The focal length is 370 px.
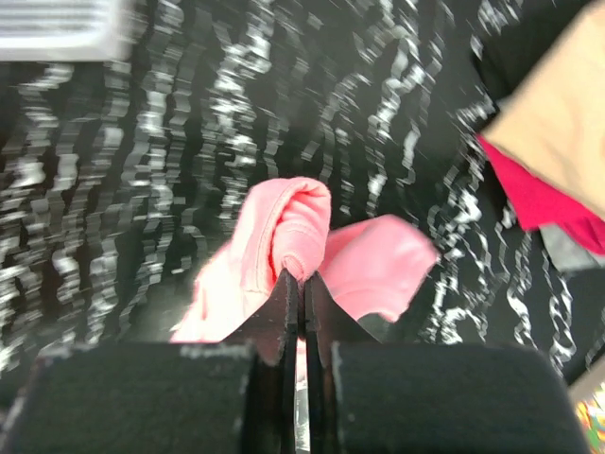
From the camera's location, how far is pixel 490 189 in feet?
1.59

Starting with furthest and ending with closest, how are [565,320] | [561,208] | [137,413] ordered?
[565,320]
[561,208]
[137,413]

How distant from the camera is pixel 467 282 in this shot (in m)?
0.48

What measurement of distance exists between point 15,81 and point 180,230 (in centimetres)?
32.2

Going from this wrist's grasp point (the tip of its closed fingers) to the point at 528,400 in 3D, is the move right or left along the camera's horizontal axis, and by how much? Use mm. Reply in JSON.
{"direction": "right", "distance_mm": 21}

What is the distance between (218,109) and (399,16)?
278 mm

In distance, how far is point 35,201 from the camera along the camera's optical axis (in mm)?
508

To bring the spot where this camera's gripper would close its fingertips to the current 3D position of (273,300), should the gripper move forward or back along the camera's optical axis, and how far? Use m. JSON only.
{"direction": "back", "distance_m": 0.038}

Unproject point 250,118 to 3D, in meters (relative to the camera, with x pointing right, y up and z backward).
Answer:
(-0.076, 0.153, -0.503)

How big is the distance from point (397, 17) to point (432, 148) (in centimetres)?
18.9

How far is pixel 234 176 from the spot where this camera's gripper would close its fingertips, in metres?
0.37

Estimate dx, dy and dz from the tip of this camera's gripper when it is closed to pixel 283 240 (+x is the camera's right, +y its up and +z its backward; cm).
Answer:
(-0.7, 1.6, 0.2)

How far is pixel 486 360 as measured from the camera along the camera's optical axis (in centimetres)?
3.4

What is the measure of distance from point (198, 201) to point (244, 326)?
432 mm

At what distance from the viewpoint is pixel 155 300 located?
49.3 centimetres

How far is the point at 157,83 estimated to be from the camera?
0.51m

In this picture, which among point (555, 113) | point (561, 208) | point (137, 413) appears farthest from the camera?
point (561, 208)

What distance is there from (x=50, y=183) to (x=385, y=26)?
0.51 meters

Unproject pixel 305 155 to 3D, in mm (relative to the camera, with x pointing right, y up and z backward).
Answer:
(-1, 101, -497)

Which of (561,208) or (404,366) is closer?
(404,366)

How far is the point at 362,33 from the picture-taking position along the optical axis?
1.653ft

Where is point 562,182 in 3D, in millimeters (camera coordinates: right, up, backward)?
(281, 54, -401)

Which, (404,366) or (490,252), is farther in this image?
(490,252)

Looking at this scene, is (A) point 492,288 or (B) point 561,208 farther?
(A) point 492,288

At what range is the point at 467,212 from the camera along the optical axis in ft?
1.59

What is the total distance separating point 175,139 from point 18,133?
0.23 metres

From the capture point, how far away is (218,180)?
500 millimetres
